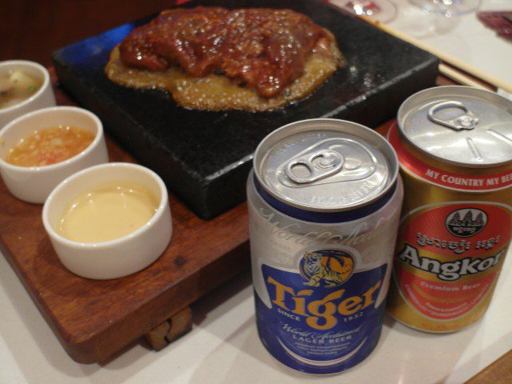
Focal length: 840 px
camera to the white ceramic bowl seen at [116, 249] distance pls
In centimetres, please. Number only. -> 39.3
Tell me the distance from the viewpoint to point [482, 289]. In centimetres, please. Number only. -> 39.9
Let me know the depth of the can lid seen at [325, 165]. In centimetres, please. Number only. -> 35.6
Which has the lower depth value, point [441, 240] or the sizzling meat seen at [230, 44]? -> point [441, 240]
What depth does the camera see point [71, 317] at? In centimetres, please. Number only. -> 39.0
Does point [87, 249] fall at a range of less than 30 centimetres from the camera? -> no
